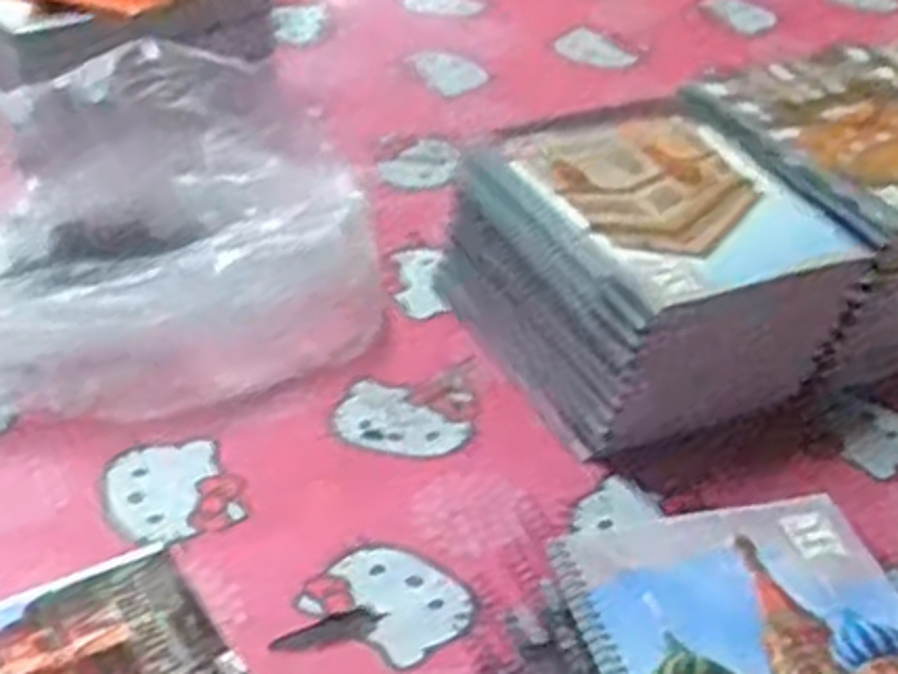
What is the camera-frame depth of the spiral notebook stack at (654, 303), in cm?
79.2
